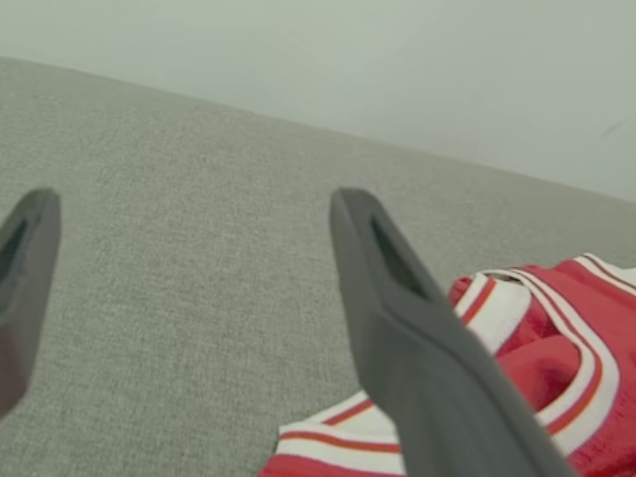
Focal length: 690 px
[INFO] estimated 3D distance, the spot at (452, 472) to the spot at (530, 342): 8.4in
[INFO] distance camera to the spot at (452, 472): 2.8in
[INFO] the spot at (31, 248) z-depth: 3.5in
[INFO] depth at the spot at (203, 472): 8.6in
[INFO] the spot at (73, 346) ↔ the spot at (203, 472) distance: 2.5in
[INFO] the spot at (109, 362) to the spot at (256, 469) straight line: 2.4in
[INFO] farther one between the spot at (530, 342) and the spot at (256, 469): the spot at (530, 342)
